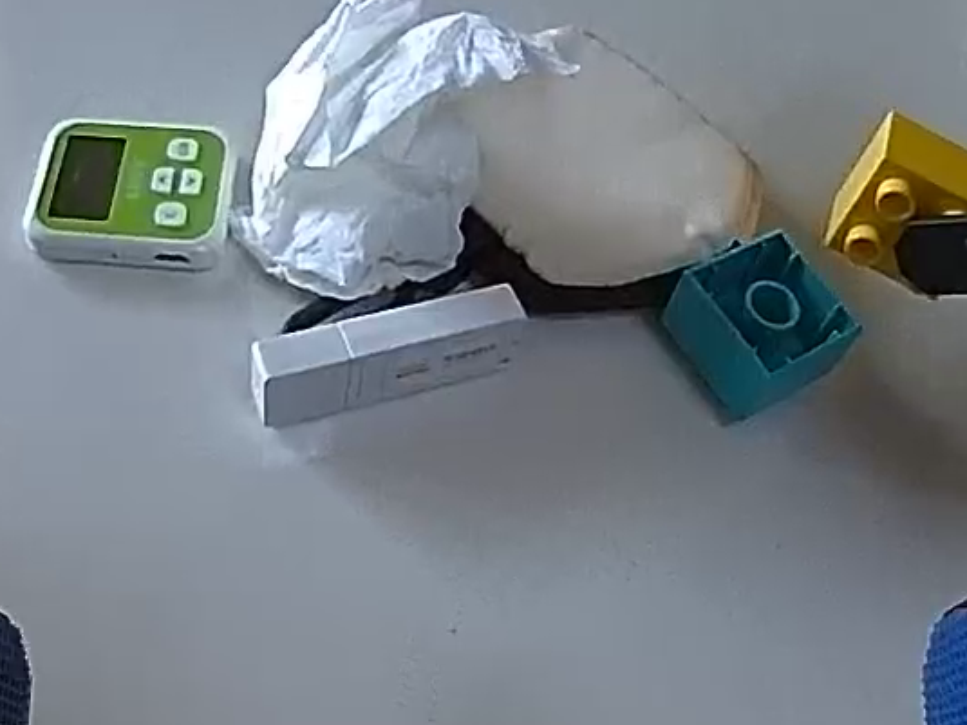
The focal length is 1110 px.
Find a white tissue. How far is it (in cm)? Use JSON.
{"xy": [369, 160], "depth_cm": 22.3}
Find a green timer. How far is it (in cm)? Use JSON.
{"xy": [118, 192], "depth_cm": 24.5}
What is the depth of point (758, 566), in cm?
22.8
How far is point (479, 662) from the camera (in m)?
0.206
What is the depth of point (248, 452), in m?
0.223
